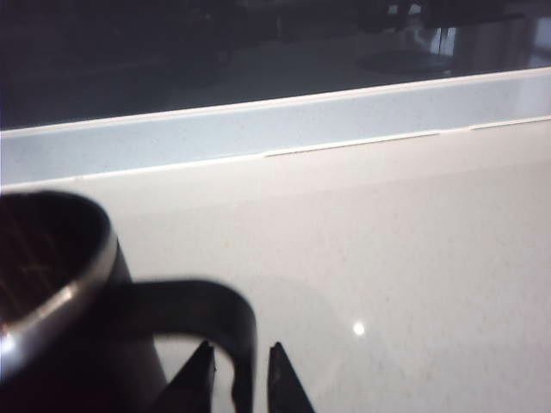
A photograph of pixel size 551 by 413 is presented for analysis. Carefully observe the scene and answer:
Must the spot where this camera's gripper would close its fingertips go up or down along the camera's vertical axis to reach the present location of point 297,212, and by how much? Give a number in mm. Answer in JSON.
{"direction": "up", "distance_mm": 31}

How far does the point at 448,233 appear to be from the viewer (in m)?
0.272

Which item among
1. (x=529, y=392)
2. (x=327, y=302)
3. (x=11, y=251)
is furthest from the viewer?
(x=327, y=302)

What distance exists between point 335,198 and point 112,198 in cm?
20.3

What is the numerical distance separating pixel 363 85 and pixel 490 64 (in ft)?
0.461

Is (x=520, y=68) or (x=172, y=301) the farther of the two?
(x=520, y=68)

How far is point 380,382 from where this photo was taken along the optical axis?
0.576ft

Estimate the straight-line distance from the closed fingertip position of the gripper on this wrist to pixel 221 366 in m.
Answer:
0.108

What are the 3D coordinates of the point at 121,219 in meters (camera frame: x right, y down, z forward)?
(-0.131, 0.012, 0.325)

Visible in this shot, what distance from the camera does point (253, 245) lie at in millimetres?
278

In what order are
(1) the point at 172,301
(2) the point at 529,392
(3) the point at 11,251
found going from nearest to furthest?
(1) the point at 172,301, (3) the point at 11,251, (2) the point at 529,392

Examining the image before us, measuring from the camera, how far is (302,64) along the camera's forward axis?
40.2cm

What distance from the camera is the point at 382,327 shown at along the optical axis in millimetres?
203

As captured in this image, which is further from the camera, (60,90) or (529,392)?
(60,90)

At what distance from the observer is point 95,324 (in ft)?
0.280

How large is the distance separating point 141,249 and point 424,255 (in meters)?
0.197

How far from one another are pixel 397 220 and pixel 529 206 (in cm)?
10.2

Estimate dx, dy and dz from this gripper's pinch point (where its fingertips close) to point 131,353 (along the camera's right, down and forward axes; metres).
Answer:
(-0.029, 0.001, 0.006)

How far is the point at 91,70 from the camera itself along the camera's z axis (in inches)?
14.92

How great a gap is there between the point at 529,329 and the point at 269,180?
0.236 m

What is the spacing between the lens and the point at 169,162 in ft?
1.344

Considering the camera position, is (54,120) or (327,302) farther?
(54,120)

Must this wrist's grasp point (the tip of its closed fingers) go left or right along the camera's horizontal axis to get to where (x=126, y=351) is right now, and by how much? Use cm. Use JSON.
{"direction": "left", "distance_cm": 2.9}

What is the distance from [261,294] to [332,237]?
0.240ft

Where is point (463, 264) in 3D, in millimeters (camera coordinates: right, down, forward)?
(113, 36, 242)

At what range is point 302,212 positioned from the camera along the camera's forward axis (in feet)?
1.022

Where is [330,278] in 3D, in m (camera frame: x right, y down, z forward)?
(0.030, 0.045, 0.239)
